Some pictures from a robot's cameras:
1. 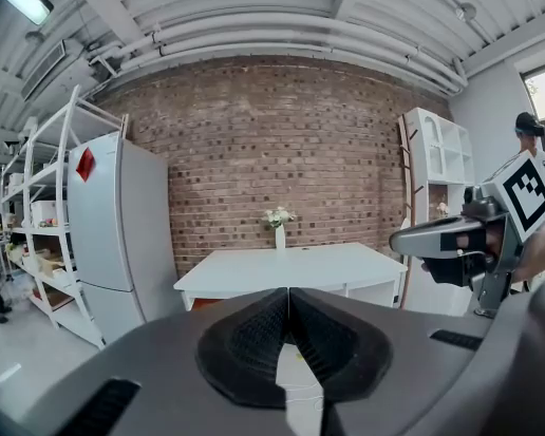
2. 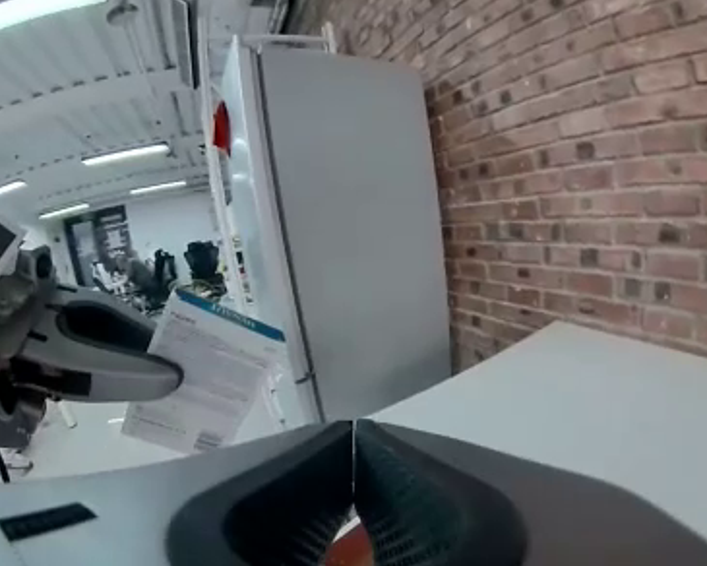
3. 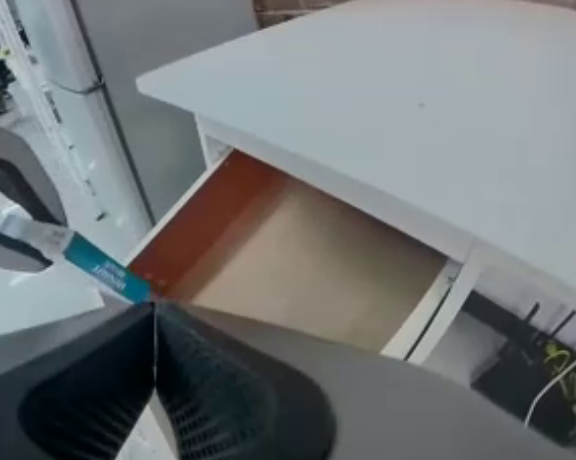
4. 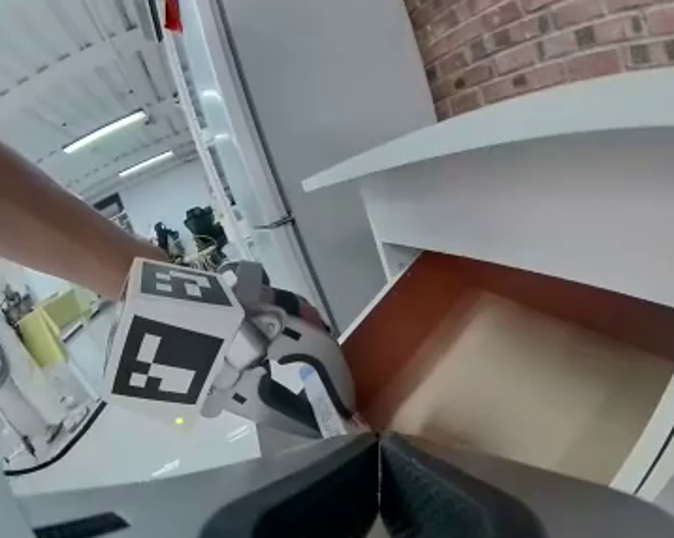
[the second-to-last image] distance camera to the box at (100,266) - 0.18m.
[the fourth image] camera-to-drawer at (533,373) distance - 0.23m.
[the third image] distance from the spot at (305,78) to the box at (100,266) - 0.23m.
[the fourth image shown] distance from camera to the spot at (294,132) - 0.62m.
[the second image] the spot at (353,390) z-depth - 0.82m.
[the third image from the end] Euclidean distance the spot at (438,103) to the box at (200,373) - 1.01m.
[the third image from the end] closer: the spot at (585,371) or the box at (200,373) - The box at (200,373).
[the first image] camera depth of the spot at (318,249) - 1.21m.
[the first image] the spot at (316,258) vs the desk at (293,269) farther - The spot at (316,258).
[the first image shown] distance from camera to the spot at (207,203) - 1.27m.
